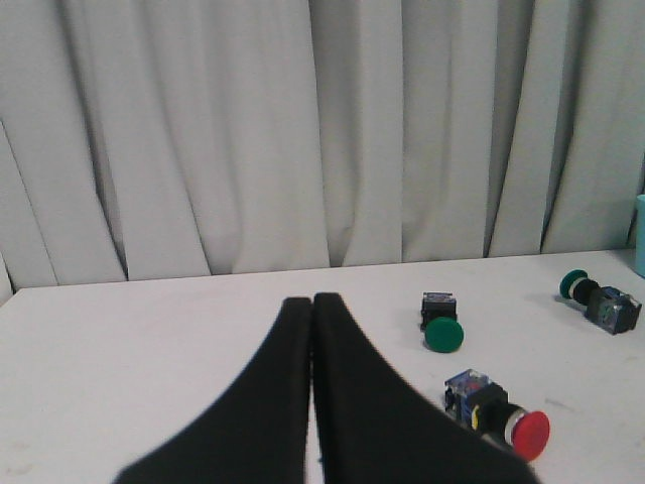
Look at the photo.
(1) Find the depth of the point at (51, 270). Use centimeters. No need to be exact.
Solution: Around 69 centimetres.
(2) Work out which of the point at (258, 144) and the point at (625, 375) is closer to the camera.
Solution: The point at (625, 375), it seems.
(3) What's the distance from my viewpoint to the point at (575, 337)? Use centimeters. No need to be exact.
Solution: The point at (575, 337) sits about 56 centimetres away.
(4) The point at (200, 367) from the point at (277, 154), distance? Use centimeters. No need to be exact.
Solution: Estimated: 28 centimetres.
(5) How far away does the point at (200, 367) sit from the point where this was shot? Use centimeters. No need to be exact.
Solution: Maybe 52 centimetres.
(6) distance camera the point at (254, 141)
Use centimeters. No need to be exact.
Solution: Estimated at 64 centimetres.
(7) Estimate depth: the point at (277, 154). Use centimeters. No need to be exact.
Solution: Somewhere near 64 centimetres.
